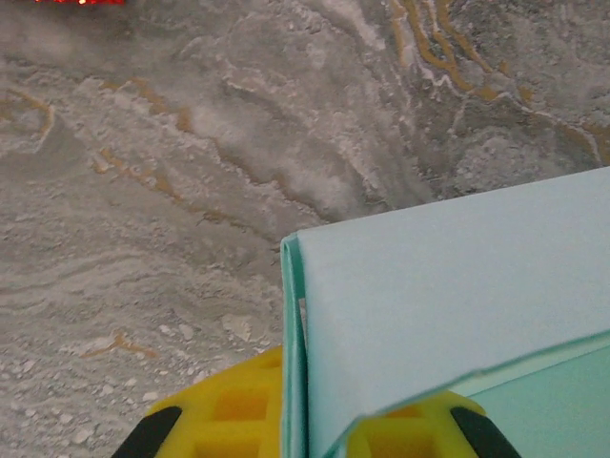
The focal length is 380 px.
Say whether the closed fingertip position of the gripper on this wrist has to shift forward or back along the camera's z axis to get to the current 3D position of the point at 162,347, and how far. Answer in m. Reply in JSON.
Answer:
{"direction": "forward", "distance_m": 0.023}

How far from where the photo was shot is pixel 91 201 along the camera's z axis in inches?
4.09

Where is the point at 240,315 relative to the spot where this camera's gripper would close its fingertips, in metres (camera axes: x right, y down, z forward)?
(-0.023, -0.008, 0.026)

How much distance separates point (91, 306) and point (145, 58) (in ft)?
0.236

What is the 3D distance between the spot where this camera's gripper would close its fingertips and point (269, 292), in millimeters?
34

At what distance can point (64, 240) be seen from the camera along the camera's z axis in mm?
104

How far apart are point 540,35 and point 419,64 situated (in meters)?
0.046

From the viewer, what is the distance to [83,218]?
104 mm

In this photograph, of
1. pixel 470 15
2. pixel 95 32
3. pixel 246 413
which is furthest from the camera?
pixel 470 15

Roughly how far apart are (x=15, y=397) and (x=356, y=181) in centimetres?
12.0

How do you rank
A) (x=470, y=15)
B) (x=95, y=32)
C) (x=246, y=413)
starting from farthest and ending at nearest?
(x=470, y=15), (x=95, y=32), (x=246, y=413)

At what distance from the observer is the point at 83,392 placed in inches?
4.42

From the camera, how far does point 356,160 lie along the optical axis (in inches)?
4.69

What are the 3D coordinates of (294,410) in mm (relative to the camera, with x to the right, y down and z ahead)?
(-3, 30, 62)

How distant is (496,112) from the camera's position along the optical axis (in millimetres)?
127

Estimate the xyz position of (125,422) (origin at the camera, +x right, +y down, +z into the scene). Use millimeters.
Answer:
(-58, 61, 117)

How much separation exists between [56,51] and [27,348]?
83 millimetres

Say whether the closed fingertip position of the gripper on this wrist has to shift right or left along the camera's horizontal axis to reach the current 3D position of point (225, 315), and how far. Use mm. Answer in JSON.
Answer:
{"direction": "left", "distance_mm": 28}

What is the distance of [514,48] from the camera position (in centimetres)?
12.5

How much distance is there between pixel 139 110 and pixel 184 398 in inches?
3.02

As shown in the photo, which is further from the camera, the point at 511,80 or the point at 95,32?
the point at 511,80

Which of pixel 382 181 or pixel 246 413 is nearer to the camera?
pixel 246 413

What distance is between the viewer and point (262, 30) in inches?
4.18

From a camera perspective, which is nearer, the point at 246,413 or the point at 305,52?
the point at 246,413

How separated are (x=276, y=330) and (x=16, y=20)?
110 millimetres

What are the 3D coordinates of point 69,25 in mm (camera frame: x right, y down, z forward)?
(-62, -53, 96)

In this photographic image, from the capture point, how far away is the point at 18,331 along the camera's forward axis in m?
0.105
